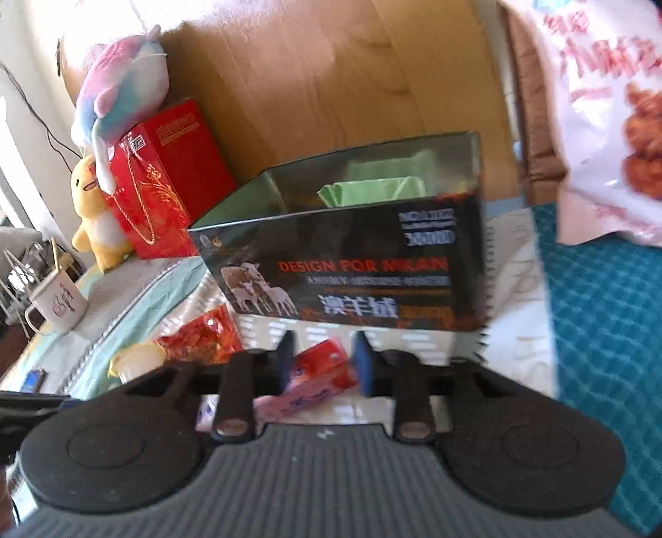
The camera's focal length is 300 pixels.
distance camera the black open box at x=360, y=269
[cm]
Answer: The depth is 16.3cm.
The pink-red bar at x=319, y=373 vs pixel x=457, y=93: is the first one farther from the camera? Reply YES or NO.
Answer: NO
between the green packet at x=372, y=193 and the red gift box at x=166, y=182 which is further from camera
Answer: That's the red gift box.
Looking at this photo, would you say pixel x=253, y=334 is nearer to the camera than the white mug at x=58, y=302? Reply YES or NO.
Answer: YES
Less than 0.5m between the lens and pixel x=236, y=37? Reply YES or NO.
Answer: YES
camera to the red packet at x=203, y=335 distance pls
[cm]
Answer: Depth: 22.9cm.
